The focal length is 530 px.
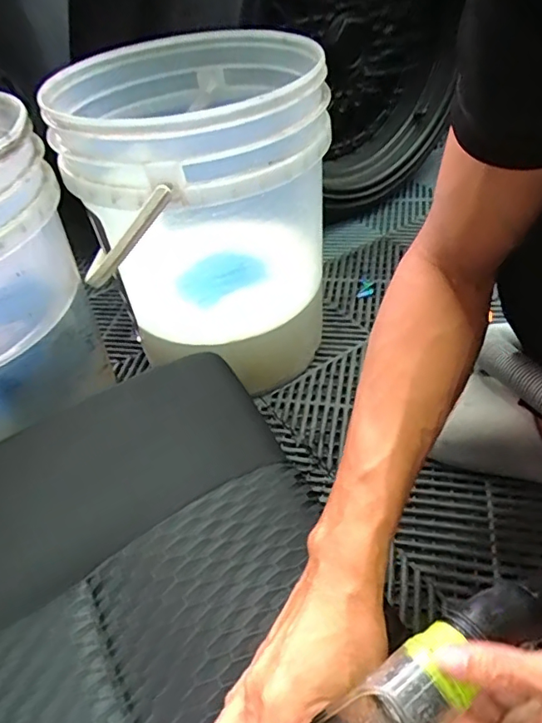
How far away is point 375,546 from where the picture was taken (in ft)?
1.155

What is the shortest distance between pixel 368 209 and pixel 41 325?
73.0 cm

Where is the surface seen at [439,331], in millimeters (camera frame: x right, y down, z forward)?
(121, -22, 385)

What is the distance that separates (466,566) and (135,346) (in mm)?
563

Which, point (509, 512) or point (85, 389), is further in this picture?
point (85, 389)

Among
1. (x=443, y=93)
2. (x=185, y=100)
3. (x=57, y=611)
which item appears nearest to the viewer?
(x=57, y=611)

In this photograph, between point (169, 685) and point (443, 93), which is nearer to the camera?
point (169, 685)

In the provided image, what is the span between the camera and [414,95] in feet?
3.392

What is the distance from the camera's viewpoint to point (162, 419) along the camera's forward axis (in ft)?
1.715

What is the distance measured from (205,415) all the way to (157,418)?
0.047 metres

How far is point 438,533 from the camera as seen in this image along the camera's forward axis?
563mm

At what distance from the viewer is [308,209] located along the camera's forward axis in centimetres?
61.0

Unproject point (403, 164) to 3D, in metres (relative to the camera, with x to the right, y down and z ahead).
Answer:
(0.257, -0.382, 1.036)

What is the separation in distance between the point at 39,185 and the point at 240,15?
39.5 cm

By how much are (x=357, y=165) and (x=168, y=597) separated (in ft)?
2.827

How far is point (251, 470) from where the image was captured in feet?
1.607

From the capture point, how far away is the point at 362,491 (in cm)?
36.6

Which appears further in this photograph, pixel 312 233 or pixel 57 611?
pixel 312 233

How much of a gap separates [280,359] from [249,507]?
285 mm

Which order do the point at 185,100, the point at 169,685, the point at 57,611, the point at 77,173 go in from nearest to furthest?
the point at 169,685, the point at 57,611, the point at 77,173, the point at 185,100

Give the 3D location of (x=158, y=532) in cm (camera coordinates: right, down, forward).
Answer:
(-9.5, 14.5, 45.2)

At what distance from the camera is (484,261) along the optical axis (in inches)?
14.77

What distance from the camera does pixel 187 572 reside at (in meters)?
0.433
